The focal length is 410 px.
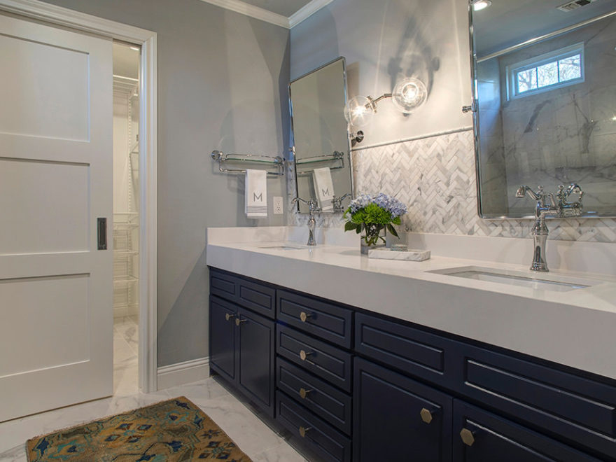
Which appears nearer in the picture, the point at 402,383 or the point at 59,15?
the point at 402,383

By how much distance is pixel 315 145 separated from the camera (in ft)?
8.50

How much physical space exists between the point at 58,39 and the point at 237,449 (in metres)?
2.22

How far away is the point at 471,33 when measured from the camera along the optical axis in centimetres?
168

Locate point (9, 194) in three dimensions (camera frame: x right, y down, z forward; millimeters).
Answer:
(-1476, -182, 2057)

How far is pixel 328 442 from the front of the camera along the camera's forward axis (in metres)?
1.57

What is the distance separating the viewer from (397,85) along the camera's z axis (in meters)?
2.07

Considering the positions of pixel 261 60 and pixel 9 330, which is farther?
pixel 261 60

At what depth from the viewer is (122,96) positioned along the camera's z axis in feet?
13.9

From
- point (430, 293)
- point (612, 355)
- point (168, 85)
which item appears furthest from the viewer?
point (168, 85)

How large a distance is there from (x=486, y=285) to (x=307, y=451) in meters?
1.18

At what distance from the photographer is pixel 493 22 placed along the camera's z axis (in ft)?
5.29

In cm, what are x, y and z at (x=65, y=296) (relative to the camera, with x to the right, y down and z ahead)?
(-130, 35, 222)

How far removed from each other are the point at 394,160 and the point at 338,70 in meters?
0.70

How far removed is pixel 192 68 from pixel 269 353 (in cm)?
175

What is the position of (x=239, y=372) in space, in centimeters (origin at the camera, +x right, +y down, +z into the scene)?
(-37, 76, 221)

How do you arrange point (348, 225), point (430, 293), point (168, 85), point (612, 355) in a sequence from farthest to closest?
point (168, 85), point (348, 225), point (430, 293), point (612, 355)

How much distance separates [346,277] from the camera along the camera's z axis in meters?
1.45

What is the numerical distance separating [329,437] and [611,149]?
4.55 feet

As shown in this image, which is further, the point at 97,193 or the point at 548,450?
the point at 97,193

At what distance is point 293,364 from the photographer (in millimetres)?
1772

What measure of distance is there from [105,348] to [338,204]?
1.55m

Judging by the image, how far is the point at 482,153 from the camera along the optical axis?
1671mm
